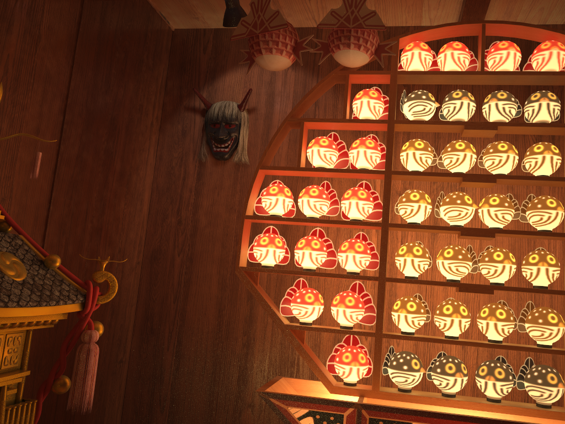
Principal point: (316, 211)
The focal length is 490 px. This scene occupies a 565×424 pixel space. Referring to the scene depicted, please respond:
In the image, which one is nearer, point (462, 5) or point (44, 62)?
point (44, 62)

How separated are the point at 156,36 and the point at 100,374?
1.88 m

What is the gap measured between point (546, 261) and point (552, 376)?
42 cm

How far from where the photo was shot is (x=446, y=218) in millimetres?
1995

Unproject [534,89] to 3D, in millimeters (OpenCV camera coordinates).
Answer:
(1168, -654, 2611)

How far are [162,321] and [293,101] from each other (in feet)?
4.75

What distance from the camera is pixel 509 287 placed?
1.88m

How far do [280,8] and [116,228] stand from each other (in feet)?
4.88

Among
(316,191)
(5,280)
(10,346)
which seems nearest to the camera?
(5,280)

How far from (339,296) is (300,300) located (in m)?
0.16

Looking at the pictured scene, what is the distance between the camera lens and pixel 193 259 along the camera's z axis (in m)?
2.76

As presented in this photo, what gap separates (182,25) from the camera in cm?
298

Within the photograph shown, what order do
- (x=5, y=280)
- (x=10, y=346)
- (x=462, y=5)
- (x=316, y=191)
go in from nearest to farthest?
1. (x=5, y=280)
2. (x=10, y=346)
3. (x=316, y=191)
4. (x=462, y=5)

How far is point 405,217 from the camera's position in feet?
6.61

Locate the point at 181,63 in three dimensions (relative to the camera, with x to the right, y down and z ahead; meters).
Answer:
(-0.82, -0.91, 2.98)

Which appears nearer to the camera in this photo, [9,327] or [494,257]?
[9,327]

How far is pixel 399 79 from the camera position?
2139mm

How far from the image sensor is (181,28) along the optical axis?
3.01 m

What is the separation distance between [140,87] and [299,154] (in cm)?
116

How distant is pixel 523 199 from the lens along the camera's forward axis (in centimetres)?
253

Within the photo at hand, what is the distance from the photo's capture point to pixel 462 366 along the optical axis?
1.87m

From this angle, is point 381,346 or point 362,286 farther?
point 362,286

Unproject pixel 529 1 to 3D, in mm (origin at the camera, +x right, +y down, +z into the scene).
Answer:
(1079, -1065, 2467)
